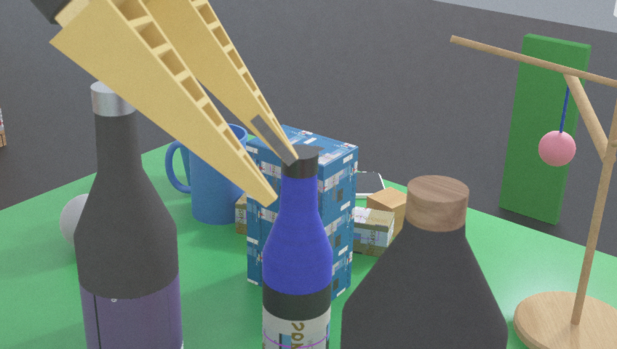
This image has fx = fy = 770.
The real-world distance between the spot at [84, 22] and the spot at [257, 219] is approximately twenty-one inches.
In camera coordinates, the bottle at [297, 262] has a depth of twenty-five inches.
The picture puts the spot at [44, 236] at a depth of thirty-seven inches.
Measured from the camera, the ball at [556, 148] sits behind the spot at [287, 281] by eight inches.
Of the two, the spot at [564, 177] and the spot at [357, 216], the one nearest the camera is the spot at [357, 216].
